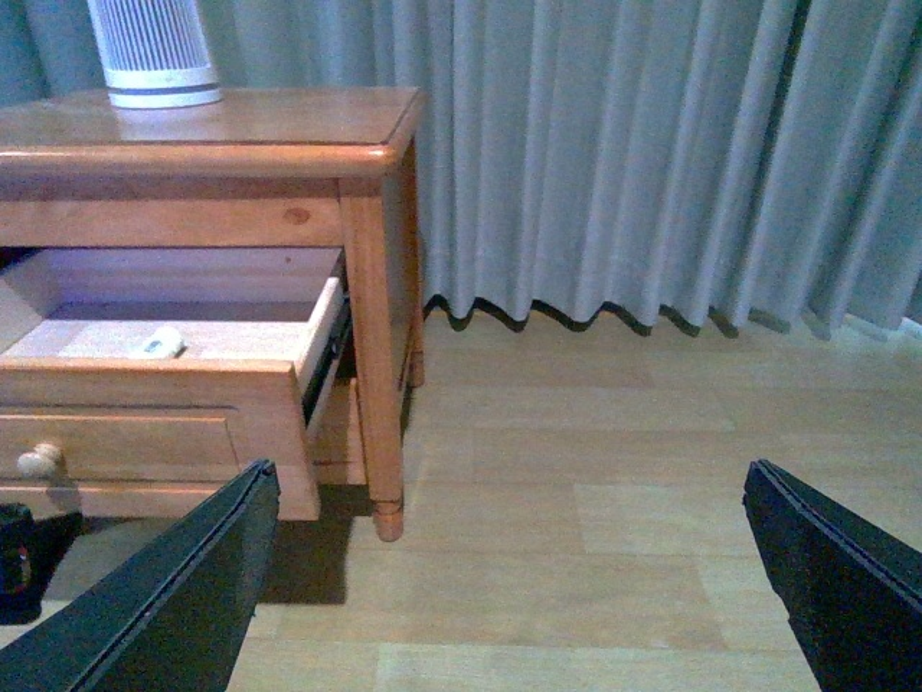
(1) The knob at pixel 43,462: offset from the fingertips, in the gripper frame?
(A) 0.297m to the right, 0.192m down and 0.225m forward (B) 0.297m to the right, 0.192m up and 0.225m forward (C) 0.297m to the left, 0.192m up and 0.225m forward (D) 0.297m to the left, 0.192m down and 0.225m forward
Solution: (D) 0.297m to the left, 0.192m down and 0.225m forward
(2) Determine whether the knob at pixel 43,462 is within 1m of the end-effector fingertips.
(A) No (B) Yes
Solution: (B) Yes
